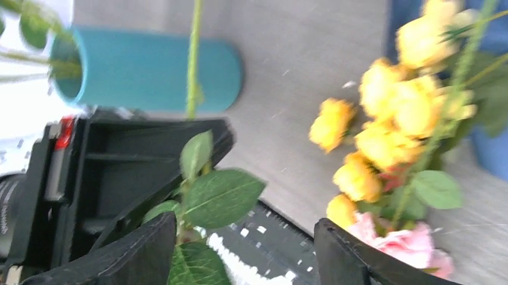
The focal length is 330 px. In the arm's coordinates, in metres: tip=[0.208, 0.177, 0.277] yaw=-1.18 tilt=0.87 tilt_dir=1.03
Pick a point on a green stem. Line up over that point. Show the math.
Green stem: at (463, 68)
Spot straight below the gripper: (373, 160)
Offset right in the image ≈ 0.066 m
Offset up in the image ≈ 0.083 m
Image right, in the arm's axes = (cos(yaw), sin(yaw)) = (cos(-1.18), sin(-1.18)) = (0.381, -0.925)
Image up, in the arm's axes = (-sin(yaw), cos(yaw)) = (0.925, 0.381)
Move = offset right * image right + offset up * image up = 0.066 * (0.381, -0.925) + 0.083 * (0.925, 0.381) = (0.102, -0.029) m
Target = tip + move = (0.208, 0.177) + (0.102, -0.029) = (0.310, 0.148) m
Distance to move = sqrt(0.102^2 + (-0.029)^2) = 0.106 m
Lined up to begin with (within 0.02 m)? 0.106 >= 0.02, so no
